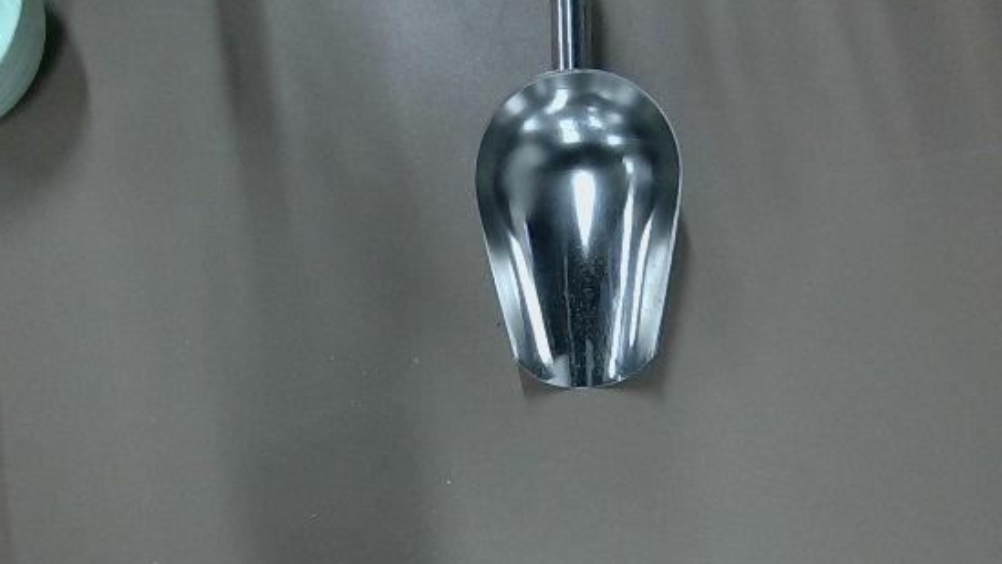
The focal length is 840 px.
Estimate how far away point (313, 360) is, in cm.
43.4
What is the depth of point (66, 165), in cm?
45.6
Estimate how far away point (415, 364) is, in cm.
43.0
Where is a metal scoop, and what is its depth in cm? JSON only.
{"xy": [579, 152], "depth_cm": 39.5}
